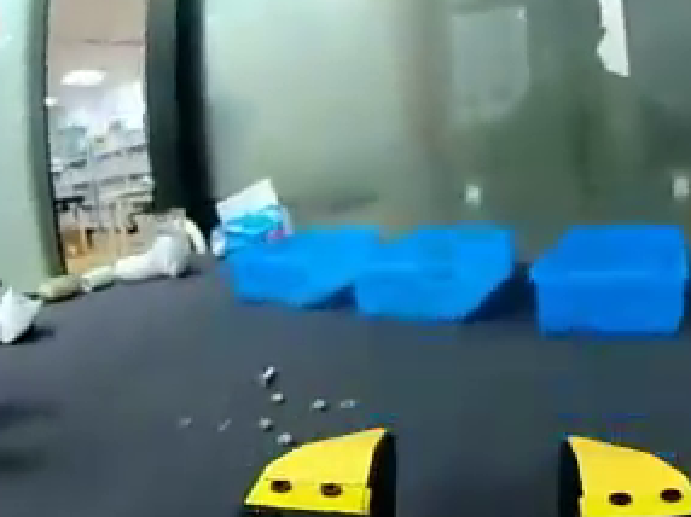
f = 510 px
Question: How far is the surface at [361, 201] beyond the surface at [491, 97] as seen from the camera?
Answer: About 179 mm.

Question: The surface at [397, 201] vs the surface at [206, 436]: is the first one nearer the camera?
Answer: No.

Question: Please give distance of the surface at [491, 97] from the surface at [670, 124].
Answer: About 246 mm.

